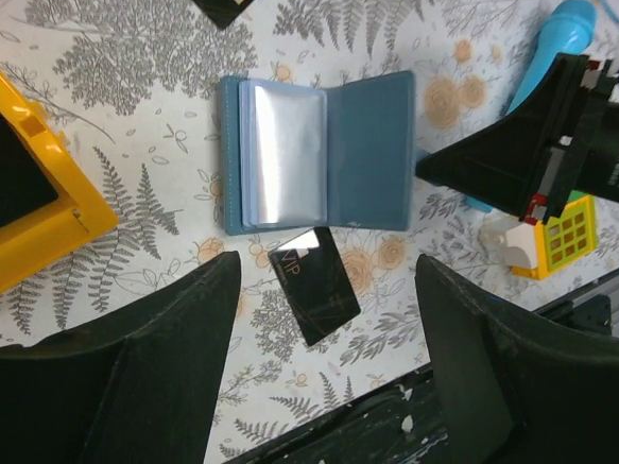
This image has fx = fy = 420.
(1) Would it be wrong to deny that the blue toy microphone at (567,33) is to the right of the black card at (308,264), from the camera's perspective?
Solution: yes
(2) Tapping the black card at (308,264) on its right side as the camera sees it: will that move the black card at (308,264) away from the blue toy microphone?
Solution: yes
(3) Reading the photo as a north-up map, which of the black card at (308,264) or the blue toy microphone would you reach first when walking in from its southern edge?
Solution: the black card
